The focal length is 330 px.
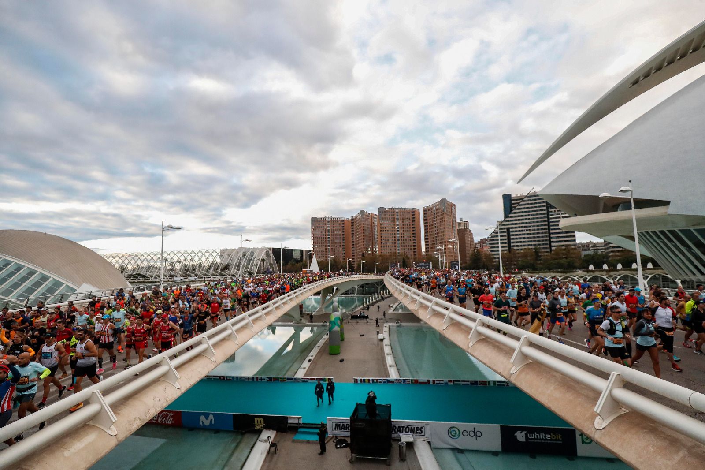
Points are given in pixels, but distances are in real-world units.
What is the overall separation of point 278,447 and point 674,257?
125 ft

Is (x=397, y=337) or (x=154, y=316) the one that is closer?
(x=154, y=316)

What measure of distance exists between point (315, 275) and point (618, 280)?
3585 cm

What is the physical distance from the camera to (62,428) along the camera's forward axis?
3629 millimetres

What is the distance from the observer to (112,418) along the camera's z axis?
14.0 feet

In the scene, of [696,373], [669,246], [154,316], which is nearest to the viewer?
[696,373]

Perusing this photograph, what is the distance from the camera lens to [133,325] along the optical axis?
12.3 metres

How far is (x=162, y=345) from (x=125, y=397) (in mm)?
4801

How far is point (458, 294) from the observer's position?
16047 millimetres

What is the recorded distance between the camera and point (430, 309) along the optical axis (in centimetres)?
1080

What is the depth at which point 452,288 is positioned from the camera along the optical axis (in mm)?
17672

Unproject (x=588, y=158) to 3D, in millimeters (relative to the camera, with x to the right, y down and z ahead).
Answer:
(24927, -8030, 34750)

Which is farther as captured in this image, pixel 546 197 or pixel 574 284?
pixel 546 197

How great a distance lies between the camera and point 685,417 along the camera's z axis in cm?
261

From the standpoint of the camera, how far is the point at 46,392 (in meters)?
7.46

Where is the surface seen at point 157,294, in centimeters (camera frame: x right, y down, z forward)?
(-1177, 360, 1986)

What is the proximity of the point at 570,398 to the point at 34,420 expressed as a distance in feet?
19.9

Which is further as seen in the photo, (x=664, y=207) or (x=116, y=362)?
(x=664, y=207)

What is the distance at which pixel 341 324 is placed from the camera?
24.7 m

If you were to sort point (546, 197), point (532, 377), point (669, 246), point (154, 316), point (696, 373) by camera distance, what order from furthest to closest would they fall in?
point (546, 197)
point (669, 246)
point (154, 316)
point (696, 373)
point (532, 377)

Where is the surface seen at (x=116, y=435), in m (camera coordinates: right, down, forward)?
(-3.12, 2.66, 4.36)

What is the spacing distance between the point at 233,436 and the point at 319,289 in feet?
63.2

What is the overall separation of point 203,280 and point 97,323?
3511 cm
